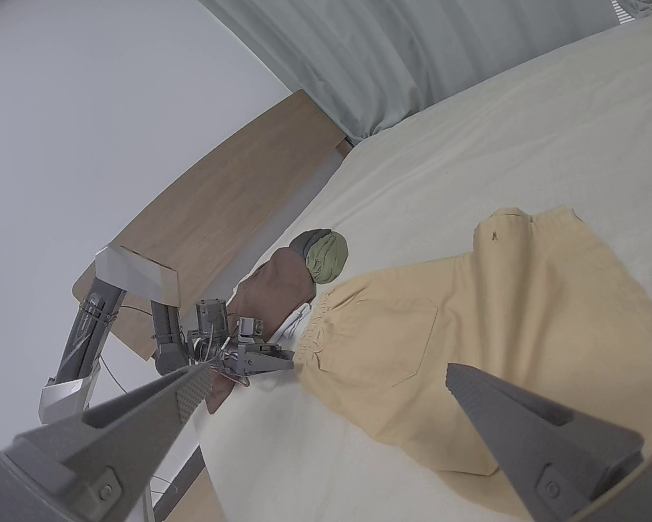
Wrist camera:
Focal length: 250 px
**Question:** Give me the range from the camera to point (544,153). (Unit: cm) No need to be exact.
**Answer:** 32 centimeters

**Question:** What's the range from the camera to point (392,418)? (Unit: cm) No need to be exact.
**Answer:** 22 centimeters

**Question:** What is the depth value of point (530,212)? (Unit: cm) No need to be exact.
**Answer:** 28 centimeters

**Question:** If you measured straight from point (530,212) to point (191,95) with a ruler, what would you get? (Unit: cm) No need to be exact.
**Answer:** 139 centimeters

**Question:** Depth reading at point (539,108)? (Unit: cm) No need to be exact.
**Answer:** 40 centimeters

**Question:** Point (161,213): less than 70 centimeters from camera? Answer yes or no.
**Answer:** no

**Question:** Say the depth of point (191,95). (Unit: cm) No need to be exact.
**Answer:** 100 centimeters

